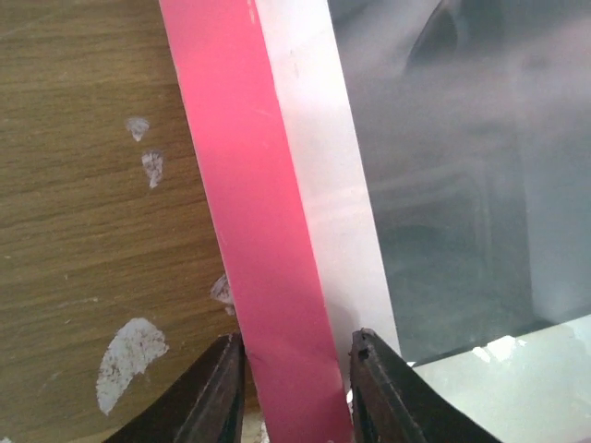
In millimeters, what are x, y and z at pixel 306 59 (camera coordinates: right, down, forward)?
(3, -45, 98)

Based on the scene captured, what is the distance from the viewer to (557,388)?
0.387 feet

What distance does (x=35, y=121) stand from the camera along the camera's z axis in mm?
90

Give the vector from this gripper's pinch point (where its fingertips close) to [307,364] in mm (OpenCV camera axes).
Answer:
(2, -2, -11)

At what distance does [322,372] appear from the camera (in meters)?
0.085

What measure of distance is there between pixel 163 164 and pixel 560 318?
132 millimetres

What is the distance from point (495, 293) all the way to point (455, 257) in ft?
0.064

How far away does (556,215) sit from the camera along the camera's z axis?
0.380 feet

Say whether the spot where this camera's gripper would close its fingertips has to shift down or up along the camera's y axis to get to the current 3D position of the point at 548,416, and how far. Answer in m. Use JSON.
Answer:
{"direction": "down", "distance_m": 0.029}

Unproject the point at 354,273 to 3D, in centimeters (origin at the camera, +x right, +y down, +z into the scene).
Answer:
(1.7, 1.4, 10.3)

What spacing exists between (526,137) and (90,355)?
5.63 inches

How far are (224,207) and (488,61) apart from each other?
0.093 metres

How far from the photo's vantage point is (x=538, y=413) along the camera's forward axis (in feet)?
0.385

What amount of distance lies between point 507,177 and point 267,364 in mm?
91

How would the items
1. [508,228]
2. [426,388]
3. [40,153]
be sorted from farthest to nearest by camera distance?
[508,228]
[40,153]
[426,388]

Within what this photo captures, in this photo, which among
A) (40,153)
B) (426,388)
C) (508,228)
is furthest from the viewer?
(508,228)

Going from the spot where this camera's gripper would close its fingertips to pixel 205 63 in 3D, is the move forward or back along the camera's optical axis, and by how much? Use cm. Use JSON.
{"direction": "back", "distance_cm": 1.8}

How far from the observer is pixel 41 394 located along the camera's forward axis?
0.094m

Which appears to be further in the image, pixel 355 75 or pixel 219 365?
pixel 355 75

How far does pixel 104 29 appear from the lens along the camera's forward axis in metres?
0.092

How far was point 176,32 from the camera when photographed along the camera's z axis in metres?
0.076

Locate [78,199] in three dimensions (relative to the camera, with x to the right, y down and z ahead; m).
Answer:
(-0.056, -0.007, 0.093)

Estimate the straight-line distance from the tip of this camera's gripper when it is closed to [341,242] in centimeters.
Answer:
3.3

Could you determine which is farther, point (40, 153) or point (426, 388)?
point (40, 153)

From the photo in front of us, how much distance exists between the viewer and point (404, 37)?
105 millimetres

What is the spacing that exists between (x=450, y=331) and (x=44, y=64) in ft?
0.437

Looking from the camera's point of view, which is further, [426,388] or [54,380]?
[54,380]
